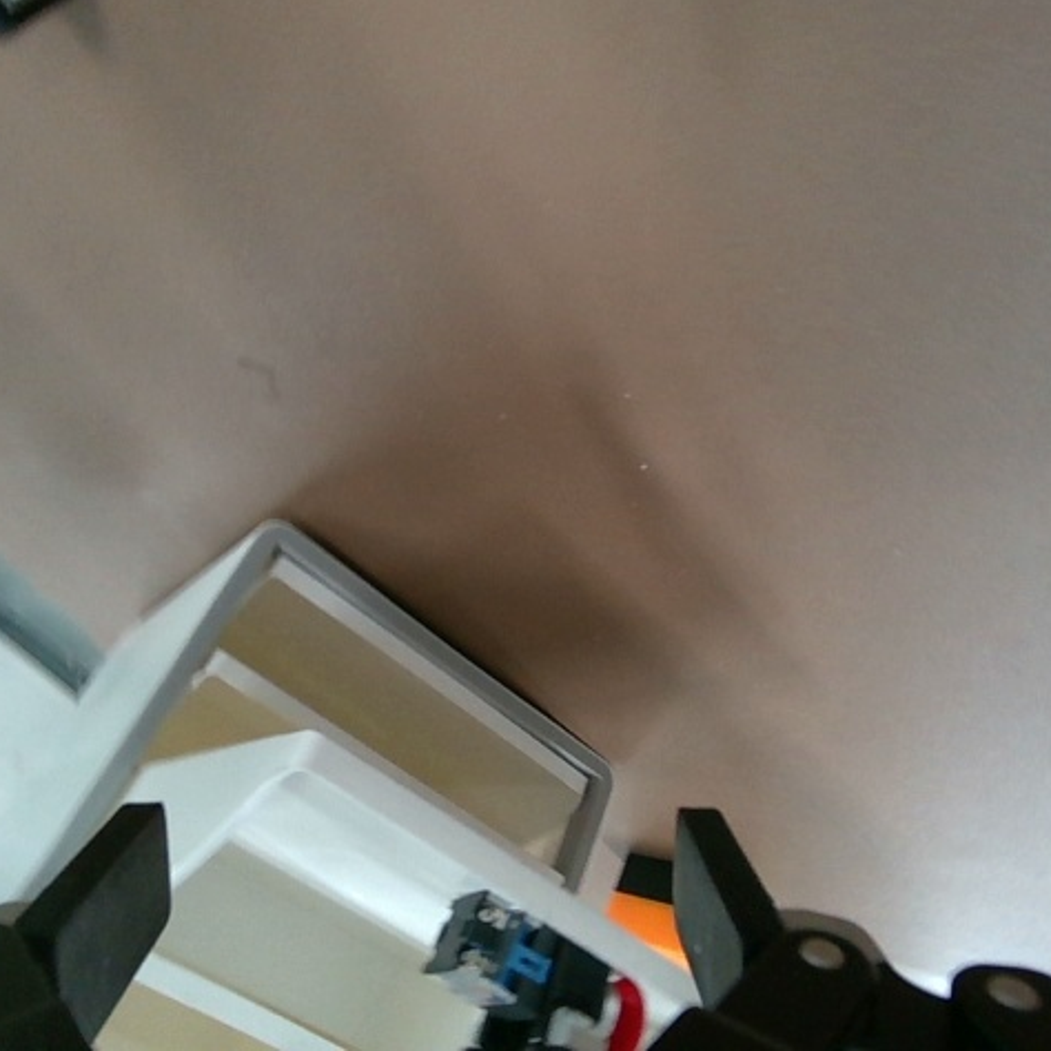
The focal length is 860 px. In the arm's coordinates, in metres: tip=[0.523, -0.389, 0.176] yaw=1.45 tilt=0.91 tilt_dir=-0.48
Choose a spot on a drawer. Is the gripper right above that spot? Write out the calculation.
Drawer: at (424, 697)
Going straight down, the gripper lands at: (683, 292)
Offset right in the image ≈ -0.100 m
Offset up in the image ≈ -0.318 m
Image right, in the arm's axes = (cos(yaw), sin(yaw)) = (cos(1.45), sin(1.45)) = (0.121, 0.993)
Image up, in the arm's axes = (-sin(yaw), cos(yaw)) = (-0.993, 0.121)
Move = offset right · image right + offset up · image up = -0.100 · (0.121, 0.993) + (-0.318) · (-0.993, 0.121) = (0.304, -0.138) m
New position = tip + move = (0.523, -0.389) + (0.304, -0.138) = (0.827, -0.527) m
Distance to move = √(0.304² + (-0.138)²) = 0.334 m
Lined up (within 0.02 m)? 0.334 ≥ 0.02, so no
